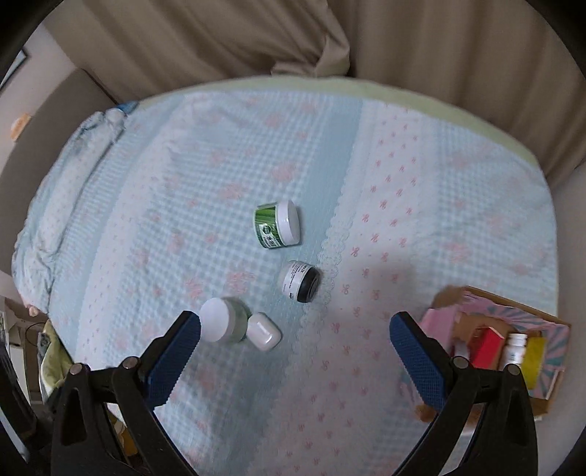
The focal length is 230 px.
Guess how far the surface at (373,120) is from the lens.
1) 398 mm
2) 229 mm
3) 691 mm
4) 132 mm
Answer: 1) 398 mm
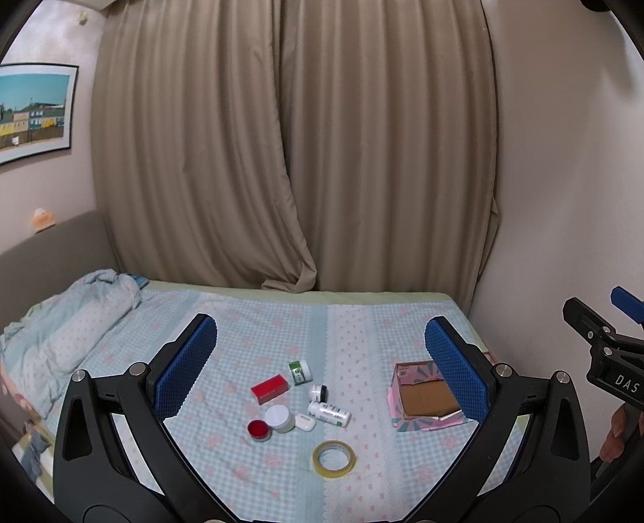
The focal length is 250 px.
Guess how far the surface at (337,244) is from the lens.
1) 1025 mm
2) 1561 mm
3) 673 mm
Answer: 1) 1025 mm
